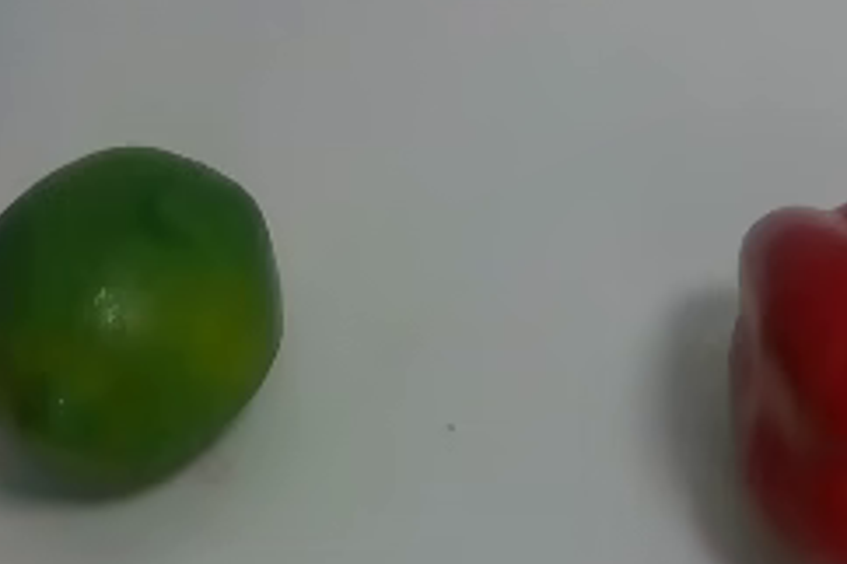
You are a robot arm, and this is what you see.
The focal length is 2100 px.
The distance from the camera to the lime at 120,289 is 0.443 metres.
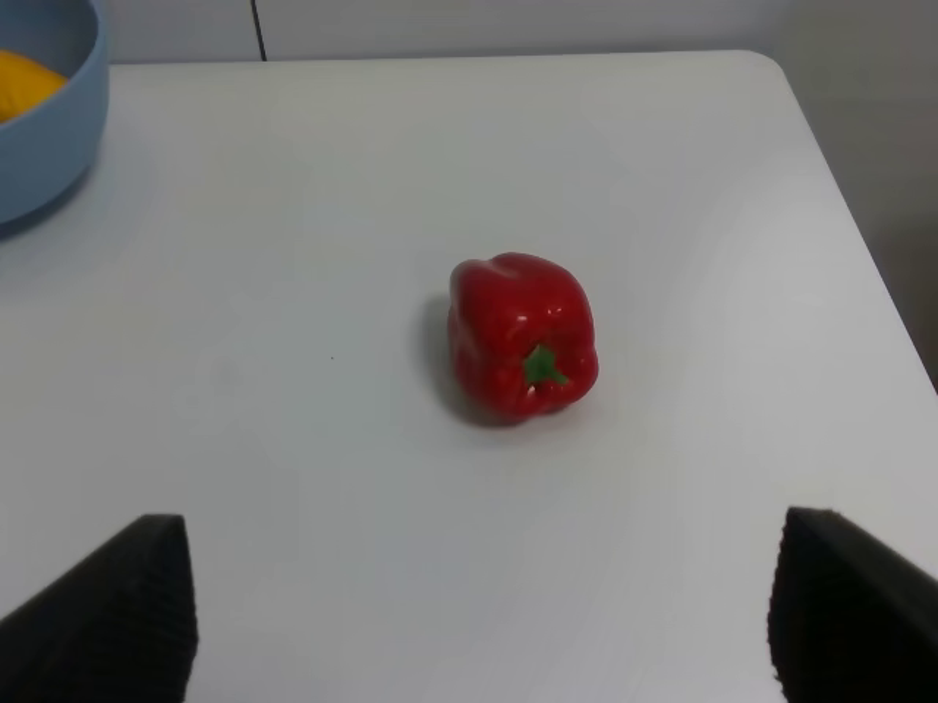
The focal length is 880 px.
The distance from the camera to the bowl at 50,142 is 0.494 metres.
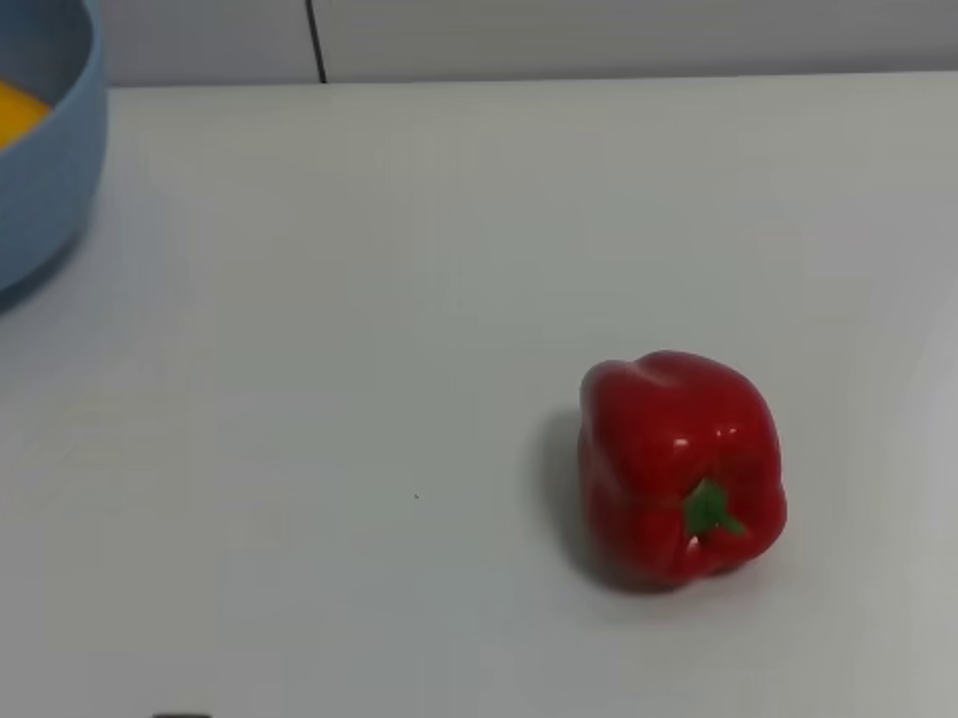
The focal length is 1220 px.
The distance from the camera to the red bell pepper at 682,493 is 0.436 metres.
